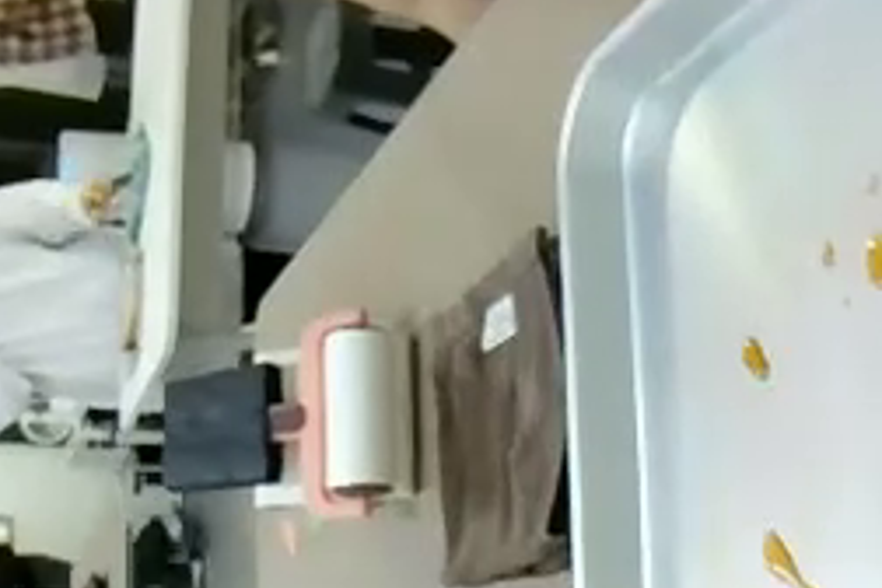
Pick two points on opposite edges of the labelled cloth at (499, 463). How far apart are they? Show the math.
Physical span ≈ 16.3 cm
Opposite edges: (487, 274), (507, 575)
Apparent span = sqrt((507 - 487)^2 + (575 - 274)^2) = 302 px
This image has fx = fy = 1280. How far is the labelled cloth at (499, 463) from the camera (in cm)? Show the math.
Depth = focal length * physical span / apparent span = 1280 * 16.3 / 302 = 69.1 cm
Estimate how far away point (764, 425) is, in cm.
45.7
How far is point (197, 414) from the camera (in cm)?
86.4
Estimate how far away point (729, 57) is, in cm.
48.1
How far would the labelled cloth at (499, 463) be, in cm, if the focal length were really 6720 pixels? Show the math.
Depth = focal length * physical span / apparent span = 6720 * 16.3 / 302 = 362.7 cm
